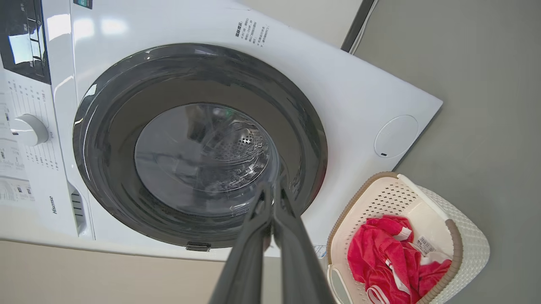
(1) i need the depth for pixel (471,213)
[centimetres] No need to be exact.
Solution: 37 centimeters
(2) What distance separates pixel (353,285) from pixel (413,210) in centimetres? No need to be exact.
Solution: 22 centimeters
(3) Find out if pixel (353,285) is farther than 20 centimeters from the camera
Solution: yes
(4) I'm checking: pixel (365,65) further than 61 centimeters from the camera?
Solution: no
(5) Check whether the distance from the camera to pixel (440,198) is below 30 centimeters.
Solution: no
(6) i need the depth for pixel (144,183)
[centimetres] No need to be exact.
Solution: 45 centimeters
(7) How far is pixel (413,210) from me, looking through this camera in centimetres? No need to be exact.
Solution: 47 centimeters
